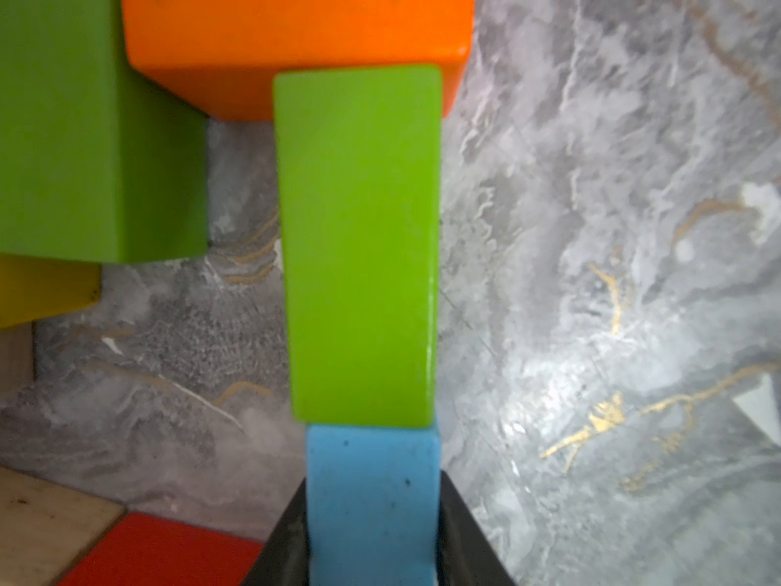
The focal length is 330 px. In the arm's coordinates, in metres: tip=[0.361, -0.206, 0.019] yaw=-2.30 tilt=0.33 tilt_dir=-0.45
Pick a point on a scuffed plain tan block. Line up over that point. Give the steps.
Scuffed plain tan block: at (4, 528)
Spot straight below the gripper: (375, 485)
Gap right in the image ≈ -0.108 m
Gap up in the image ≈ -0.012 m
Image right, in the arm's axes = (cos(yaw), sin(yaw)) = (cos(-2.30), sin(-2.30)) = (-0.666, -0.746)
Image up, in the arm's axes = (-sin(yaw), cos(yaw)) = (0.746, -0.666)
Move = gap right × image right + gap up × image up = -0.108 × (-0.666, -0.746) + (-0.012) × (0.746, -0.666) = (0.063, 0.089) m
Target = tip + move = (0.361, -0.206) + (0.063, 0.089) = (0.424, -0.117) m
Distance to move = √(0.063² + 0.089²) = 0.109 m
Lined up to begin with (within 0.02 m)? 0.109 ≥ 0.02, so no
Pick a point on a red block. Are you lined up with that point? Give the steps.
Red block: at (151, 552)
Spot straight below the gripper: (375, 485)
Gap right in the image ≈ -0.067 m
Gap up in the image ≈ -0.021 m
Image right, in the arm's axes = (cos(yaw), sin(yaw)) = (cos(-2.30), sin(-2.30)) = (-0.666, -0.746)
Image up, in the arm's axes = (-sin(yaw), cos(yaw)) = (0.746, -0.666)
Move = gap right × image right + gap up × image up = -0.067 × (-0.666, -0.746) + (-0.021) × (0.746, -0.666) = (0.029, 0.064) m
Target = tip + move = (0.361, -0.206) + (0.029, 0.064) = (0.390, -0.142) m
Distance to move = √(0.029² + 0.064²) = 0.070 m
Lined up (within 0.02 m)? 0.070 ≥ 0.02, so no
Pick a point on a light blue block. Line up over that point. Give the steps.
Light blue block: at (372, 469)
Spot straight below the gripper: (375, 485)
Gap right in the image ≈ 0.001 m
Gap up in the image ≈ 0.021 m
Image right, in the arm's axes = (cos(yaw), sin(yaw)) = (cos(-2.30), sin(-2.30)) = (-0.666, -0.746)
Image up, in the arm's axes = (-sin(yaw), cos(yaw)) = (0.746, -0.666)
Move = gap right × image right + gap up × image up = 0.001 × (-0.666, -0.746) + 0.021 × (0.746, -0.666) = (0.015, -0.015) m
Target = tip + move = (0.361, -0.206) + (0.015, -0.015) = (0.376, -0.221) m
Distance to move = √(0.015² + (-0.015)²) = 0.021 m
Lined up to begin with (within 0.02 m)? 0.021 ≥ 0.02, so no
